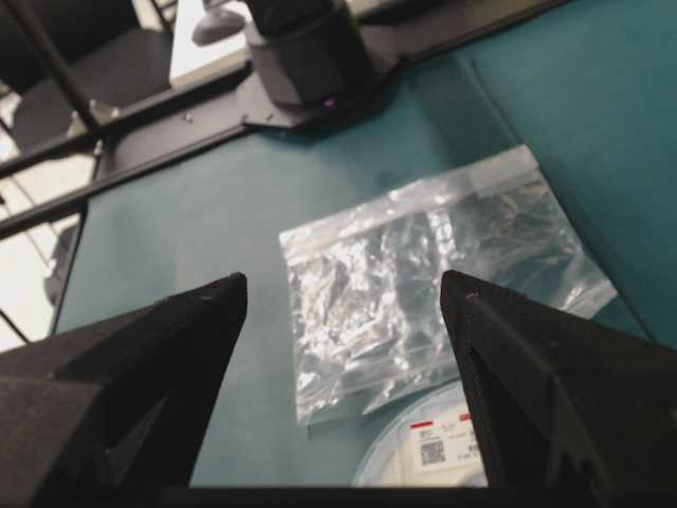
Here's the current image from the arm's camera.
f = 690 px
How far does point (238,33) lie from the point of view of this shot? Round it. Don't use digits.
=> one hundred eight centimetres
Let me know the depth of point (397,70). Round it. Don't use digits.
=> seventy-four centimetres
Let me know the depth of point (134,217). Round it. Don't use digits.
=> seventy-two centimetres
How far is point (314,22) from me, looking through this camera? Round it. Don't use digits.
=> sixty-eight centimetres
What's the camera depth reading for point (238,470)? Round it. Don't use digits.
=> forty-five centimetres
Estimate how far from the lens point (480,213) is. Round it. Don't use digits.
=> fifty-four centimetres
